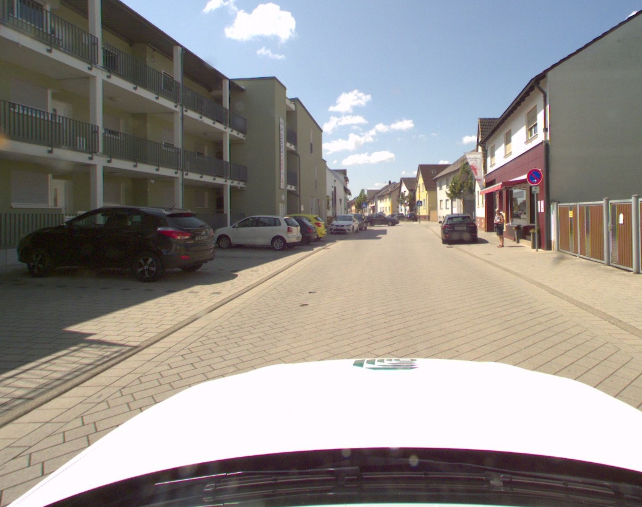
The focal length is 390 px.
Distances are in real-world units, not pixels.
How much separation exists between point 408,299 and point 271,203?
20134 mm

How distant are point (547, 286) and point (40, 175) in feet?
53.0

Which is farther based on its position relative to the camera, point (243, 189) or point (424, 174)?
point (424, 174)

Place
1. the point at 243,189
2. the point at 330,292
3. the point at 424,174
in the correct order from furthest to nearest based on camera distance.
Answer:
the point at 424,174, the point at 243,189, the point at 330,292

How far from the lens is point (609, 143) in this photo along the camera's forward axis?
12425 mm

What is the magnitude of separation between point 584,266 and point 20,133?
17.4 meters

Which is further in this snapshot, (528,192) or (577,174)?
(528,192)

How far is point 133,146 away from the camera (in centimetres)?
1945

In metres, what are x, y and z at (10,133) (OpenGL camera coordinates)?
(-9.51, 3.77, -13.49)

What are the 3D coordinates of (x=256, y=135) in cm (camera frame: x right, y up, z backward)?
(-405, 762, -2559)

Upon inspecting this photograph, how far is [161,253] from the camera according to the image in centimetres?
937

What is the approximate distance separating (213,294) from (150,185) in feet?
45.1

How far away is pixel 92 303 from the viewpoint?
24.2ft

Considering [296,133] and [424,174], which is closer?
[296,133]

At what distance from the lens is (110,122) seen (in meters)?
18.5

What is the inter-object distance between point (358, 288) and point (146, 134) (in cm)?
1583

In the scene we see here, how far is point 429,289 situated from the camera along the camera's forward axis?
741 centimetres

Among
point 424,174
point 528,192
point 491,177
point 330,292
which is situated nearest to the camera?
point 330,292

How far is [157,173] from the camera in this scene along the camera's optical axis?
58.3 feet

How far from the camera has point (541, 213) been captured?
44.8ft

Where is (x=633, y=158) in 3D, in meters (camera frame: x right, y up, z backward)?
(11.22, 3.31, -12.26)

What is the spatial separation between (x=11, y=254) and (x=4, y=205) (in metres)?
2.39

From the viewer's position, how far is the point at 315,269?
428 inches
